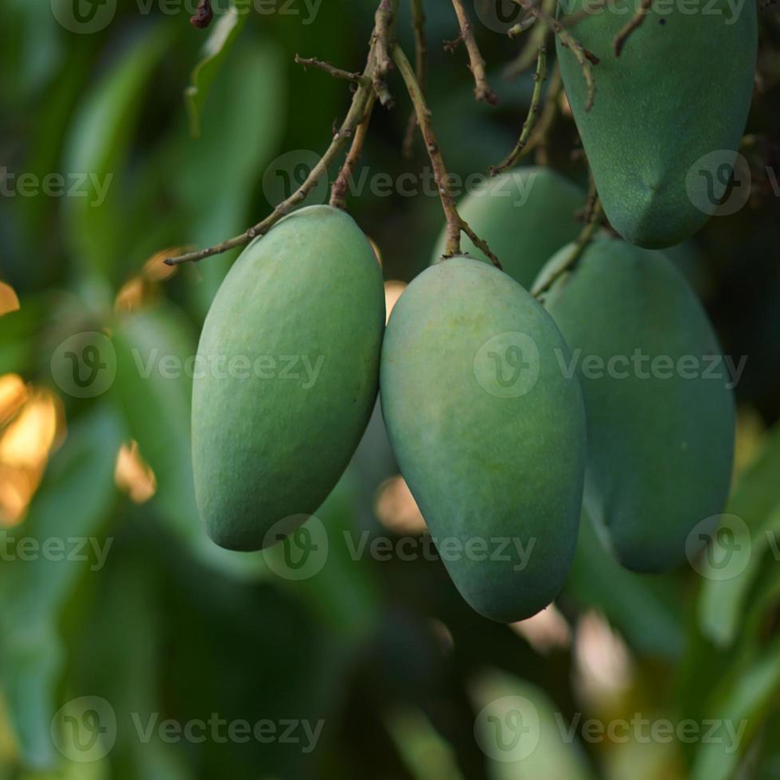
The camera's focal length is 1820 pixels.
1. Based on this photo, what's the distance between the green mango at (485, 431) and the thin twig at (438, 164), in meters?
Around 0.089 meters
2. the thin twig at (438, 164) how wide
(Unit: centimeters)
Around 0.4 centimeters
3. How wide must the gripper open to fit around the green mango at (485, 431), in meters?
Around 0.058 meters
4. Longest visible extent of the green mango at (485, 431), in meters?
Around 0.112 meters
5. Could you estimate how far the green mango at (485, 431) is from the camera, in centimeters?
Around 55.4 centimeters
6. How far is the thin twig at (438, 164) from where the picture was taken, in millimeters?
Around 579 millimeters
